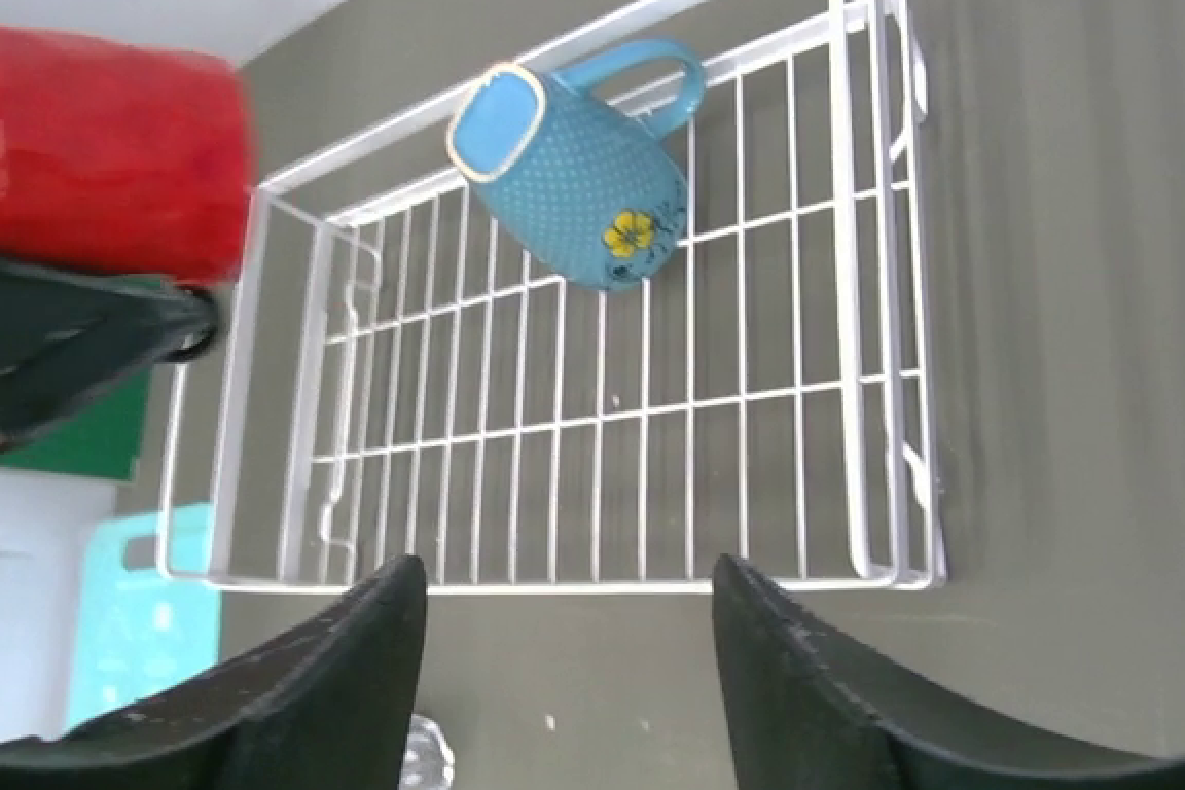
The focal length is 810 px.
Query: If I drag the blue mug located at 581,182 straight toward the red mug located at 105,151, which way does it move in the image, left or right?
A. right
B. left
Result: B
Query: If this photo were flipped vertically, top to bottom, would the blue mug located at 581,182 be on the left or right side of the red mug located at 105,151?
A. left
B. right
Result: B
